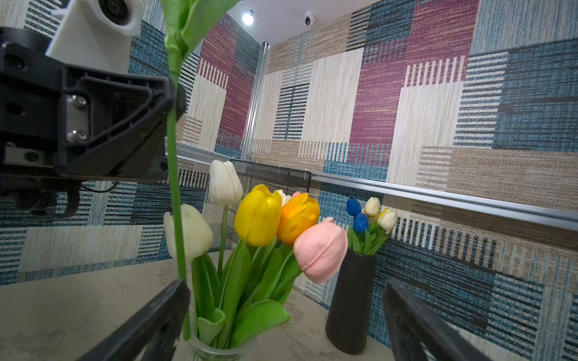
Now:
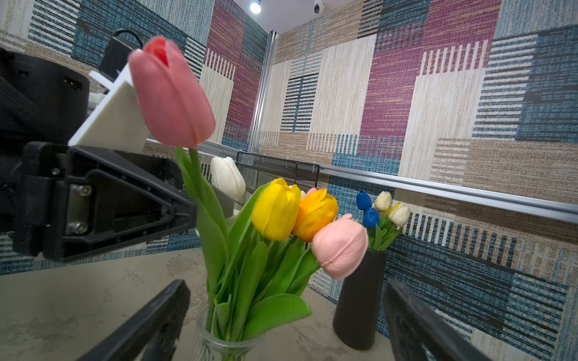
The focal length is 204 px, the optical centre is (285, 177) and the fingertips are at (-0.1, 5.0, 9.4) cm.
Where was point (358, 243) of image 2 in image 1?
[336, 246]
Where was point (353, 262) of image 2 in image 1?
[333, 265]
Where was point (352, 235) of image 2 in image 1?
[331, 238]
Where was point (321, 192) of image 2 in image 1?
[303, 196]
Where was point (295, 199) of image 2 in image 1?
[276, 203]
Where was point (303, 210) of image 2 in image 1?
[286, 214]
